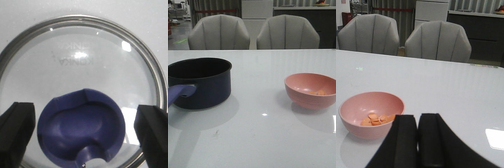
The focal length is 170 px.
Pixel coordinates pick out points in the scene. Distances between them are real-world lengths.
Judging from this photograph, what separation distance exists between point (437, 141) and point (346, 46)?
1391 mm

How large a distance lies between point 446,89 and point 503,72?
0.376 metres

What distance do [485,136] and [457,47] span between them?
0.938 meters

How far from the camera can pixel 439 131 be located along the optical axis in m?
0.096

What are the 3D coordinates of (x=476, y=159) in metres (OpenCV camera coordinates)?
(0.023, 0.030, 0.071)

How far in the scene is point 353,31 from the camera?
52.44 inches

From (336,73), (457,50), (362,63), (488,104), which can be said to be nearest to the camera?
(488,104)

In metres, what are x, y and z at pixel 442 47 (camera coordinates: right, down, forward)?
(0.171, -0.281, 1.313)

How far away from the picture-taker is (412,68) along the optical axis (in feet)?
2.551

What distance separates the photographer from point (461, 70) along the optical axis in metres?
0.796

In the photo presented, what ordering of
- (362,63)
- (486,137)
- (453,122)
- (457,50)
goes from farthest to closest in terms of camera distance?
1. (457,50)
2. (362,63)
3. (453,122)
4. (486,137)

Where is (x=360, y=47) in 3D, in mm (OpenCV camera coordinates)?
(-485, -295, 1384)

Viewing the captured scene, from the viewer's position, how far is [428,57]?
1.340 metres

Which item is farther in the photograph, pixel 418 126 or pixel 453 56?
pixel 453 56

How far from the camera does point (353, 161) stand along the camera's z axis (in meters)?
0.308

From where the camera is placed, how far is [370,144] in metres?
0.348

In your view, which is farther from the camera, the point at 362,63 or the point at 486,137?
the point at 362,63

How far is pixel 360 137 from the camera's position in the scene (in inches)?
14.27

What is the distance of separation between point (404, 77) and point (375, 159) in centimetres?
60.4

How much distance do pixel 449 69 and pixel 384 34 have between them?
0.752 metres

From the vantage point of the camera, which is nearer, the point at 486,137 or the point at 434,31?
the point at 486,137

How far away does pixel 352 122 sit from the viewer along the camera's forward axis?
37.8cm

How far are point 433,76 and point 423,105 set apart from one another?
232mm
